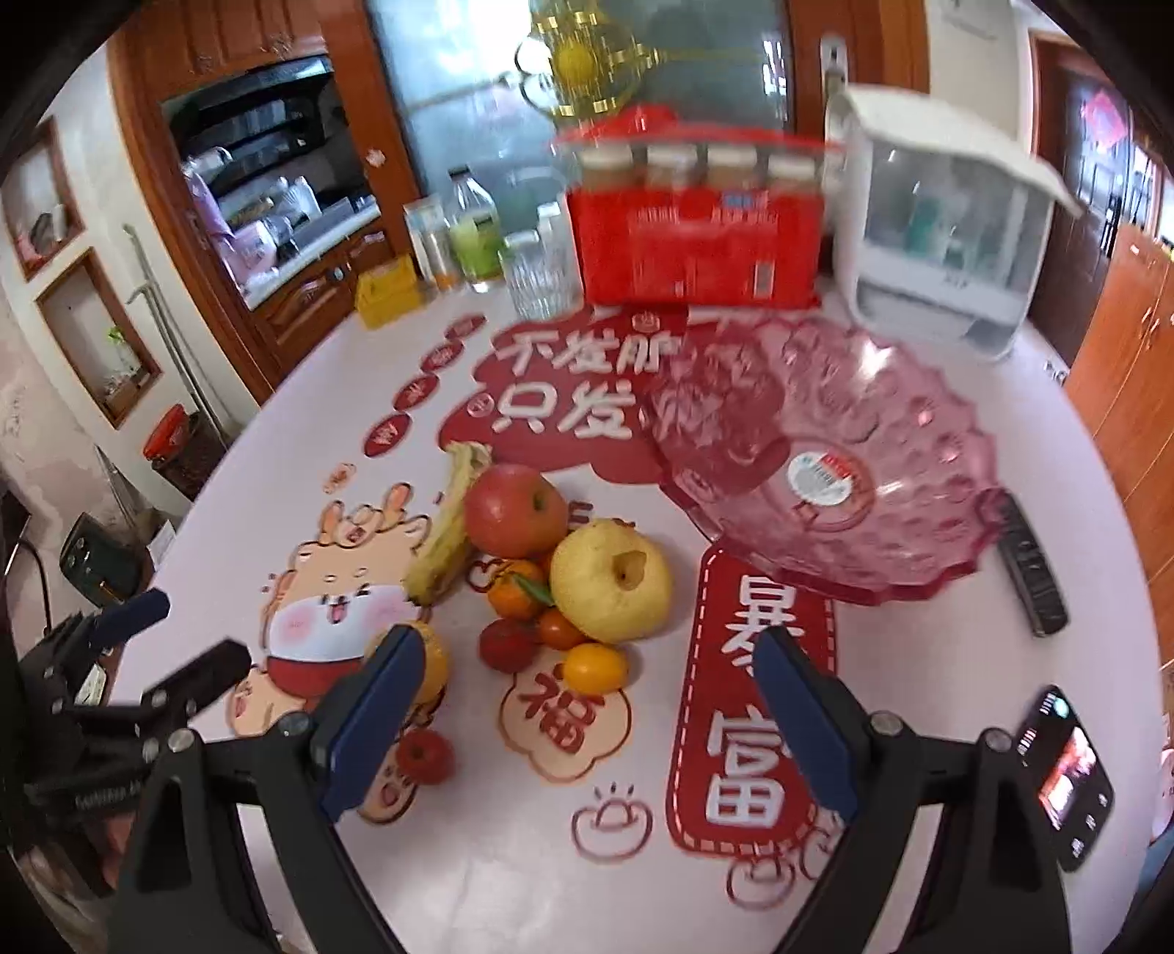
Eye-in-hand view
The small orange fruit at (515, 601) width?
4.0 cm
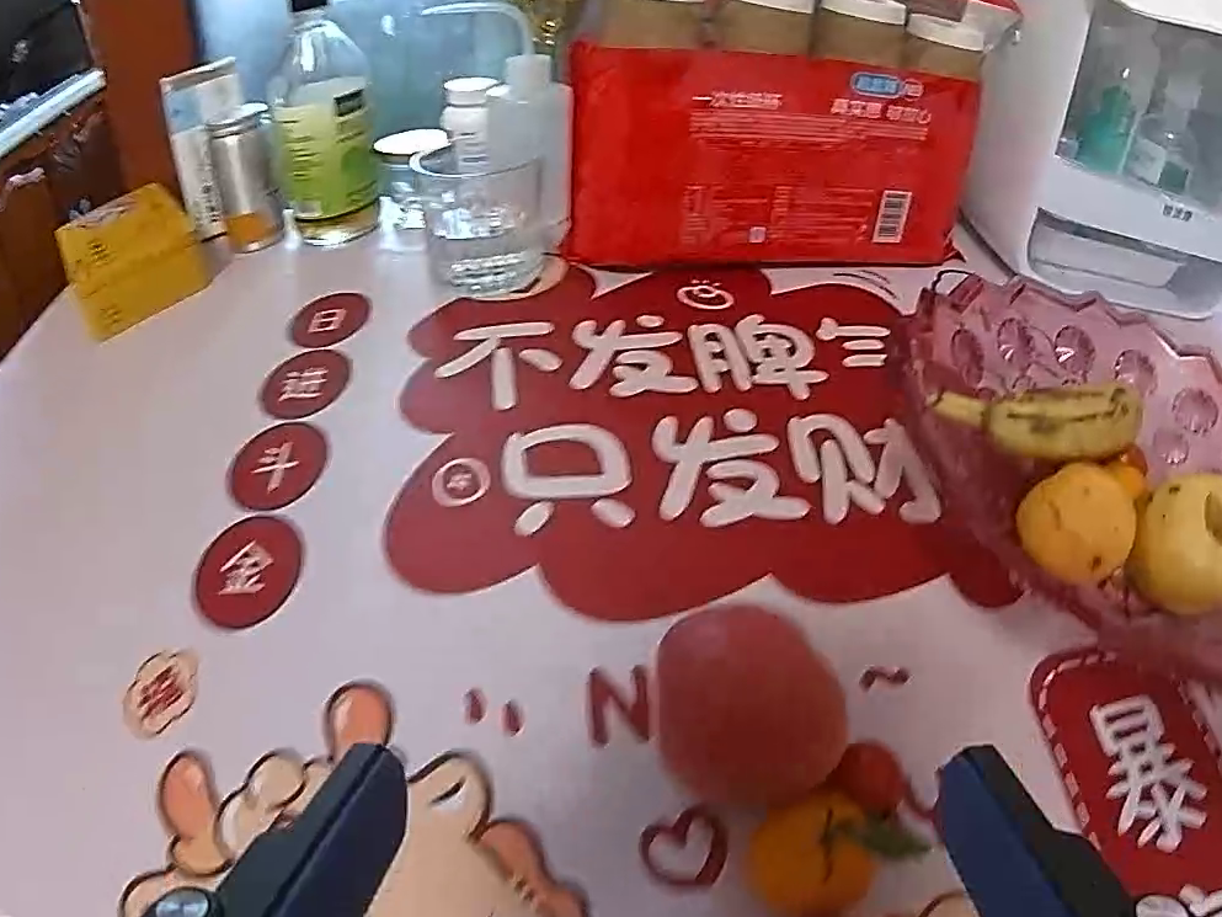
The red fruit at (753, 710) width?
5.6 cm
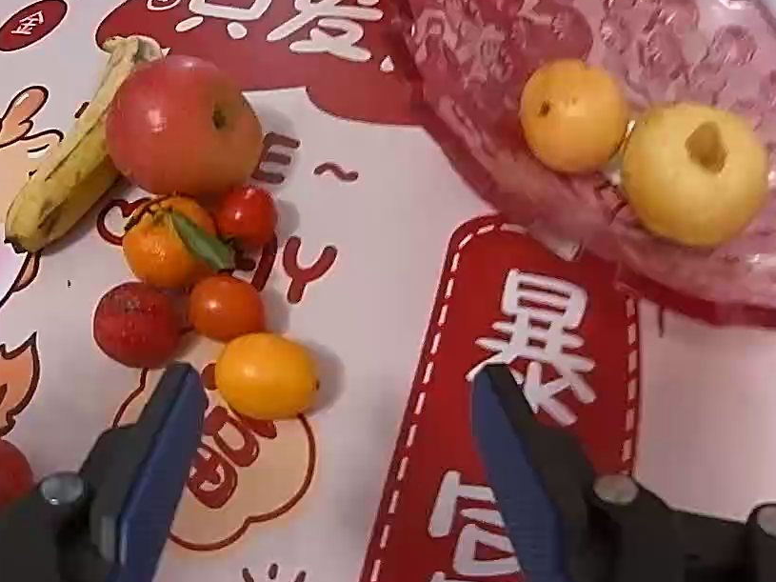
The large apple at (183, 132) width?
6.5 cm
